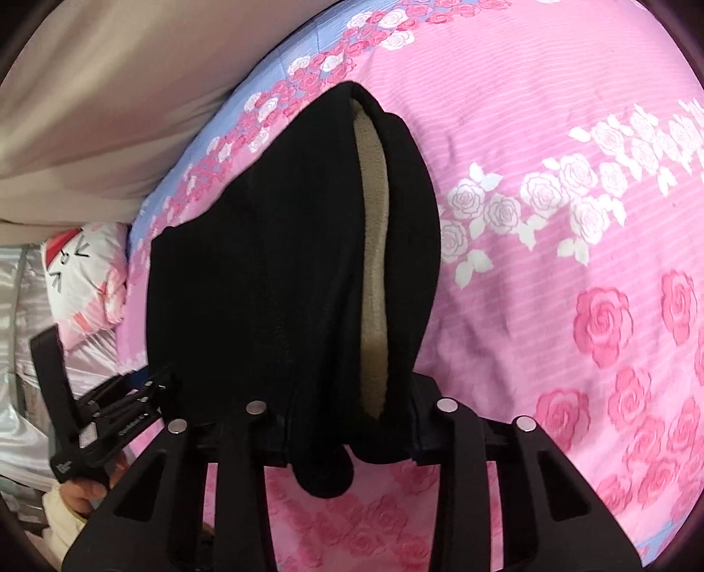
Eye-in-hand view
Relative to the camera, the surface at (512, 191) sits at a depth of 12.6 cm.
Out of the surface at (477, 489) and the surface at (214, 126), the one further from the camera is the surface at (214, 126).
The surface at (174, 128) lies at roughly 35.5 cm from the camera.
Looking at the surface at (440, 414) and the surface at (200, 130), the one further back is the surface at (200, 130).
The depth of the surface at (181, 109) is 32.0 cm.
